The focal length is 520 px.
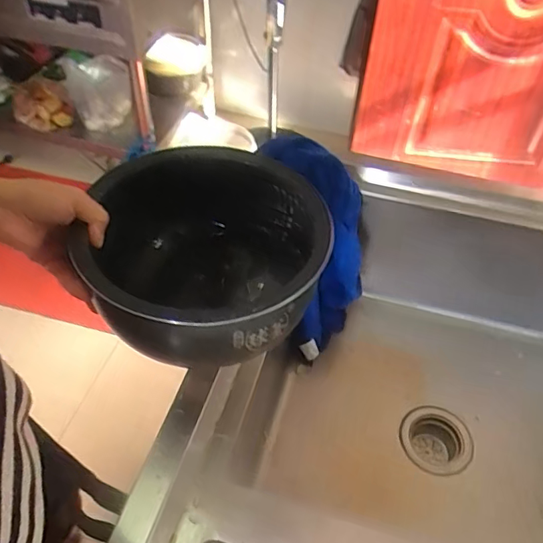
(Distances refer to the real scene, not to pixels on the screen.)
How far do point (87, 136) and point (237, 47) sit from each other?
68.0 cm

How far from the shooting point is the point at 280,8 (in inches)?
66.65

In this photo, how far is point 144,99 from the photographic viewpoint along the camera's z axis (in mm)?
1809

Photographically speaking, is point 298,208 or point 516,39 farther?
point 516,39

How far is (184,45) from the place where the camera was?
2082 millimetres

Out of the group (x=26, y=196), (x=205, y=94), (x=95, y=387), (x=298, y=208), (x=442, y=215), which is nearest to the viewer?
(x=26, y=196)

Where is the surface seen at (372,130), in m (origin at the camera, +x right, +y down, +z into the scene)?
(0.373, -0.521, 1.916)

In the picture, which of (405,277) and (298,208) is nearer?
(298,208)

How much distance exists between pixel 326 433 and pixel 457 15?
1239 millimetres

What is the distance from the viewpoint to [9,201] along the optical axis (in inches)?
16.93

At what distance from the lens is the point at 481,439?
85.2 centimetres

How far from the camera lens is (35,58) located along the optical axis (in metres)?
2.037

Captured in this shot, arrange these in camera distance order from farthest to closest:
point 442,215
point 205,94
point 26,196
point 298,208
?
point 205,94 > point 442,215 > point 298,208 > point 26,196

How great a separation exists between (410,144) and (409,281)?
1062mm

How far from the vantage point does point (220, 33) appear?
80.00 inches

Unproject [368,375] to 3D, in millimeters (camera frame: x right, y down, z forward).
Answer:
(175, 188, 937)

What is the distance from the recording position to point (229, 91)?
85.73 inches

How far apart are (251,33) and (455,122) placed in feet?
2.774

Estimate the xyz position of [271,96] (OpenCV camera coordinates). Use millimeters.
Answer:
(1, -717, 2131)

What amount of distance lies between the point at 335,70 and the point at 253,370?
1.687m

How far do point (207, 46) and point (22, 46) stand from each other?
718 mm

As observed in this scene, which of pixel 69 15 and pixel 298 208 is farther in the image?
pixel 69 15

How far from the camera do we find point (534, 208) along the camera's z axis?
2.677 feet
